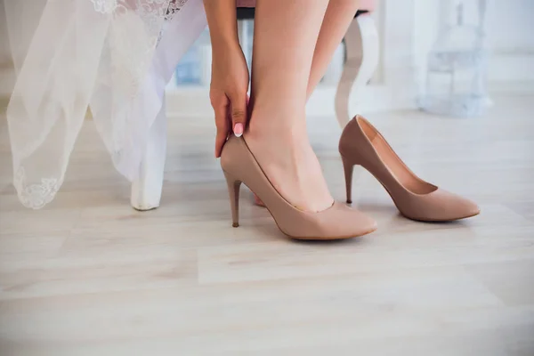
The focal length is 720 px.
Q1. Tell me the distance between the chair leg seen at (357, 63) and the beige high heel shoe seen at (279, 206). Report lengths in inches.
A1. That's roughly 21.8 in.

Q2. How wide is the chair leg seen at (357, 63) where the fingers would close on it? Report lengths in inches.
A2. I'd put it at 2.4 in.

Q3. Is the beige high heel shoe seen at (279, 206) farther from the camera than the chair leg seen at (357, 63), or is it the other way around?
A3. I think the chair leg.

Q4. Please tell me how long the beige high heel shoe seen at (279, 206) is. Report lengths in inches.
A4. It's about 8.2 in long.

